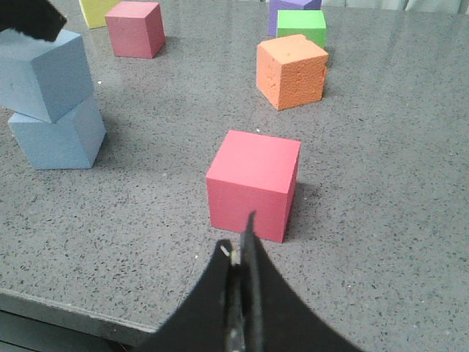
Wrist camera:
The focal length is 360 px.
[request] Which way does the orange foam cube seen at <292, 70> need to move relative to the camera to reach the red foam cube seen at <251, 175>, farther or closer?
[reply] closer
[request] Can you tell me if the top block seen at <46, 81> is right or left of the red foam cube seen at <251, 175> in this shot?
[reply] left
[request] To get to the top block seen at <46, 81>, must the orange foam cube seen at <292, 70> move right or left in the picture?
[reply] left
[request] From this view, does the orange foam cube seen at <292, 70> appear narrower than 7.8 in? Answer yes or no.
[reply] Yes
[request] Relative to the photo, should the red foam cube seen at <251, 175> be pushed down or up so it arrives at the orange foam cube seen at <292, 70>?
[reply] up
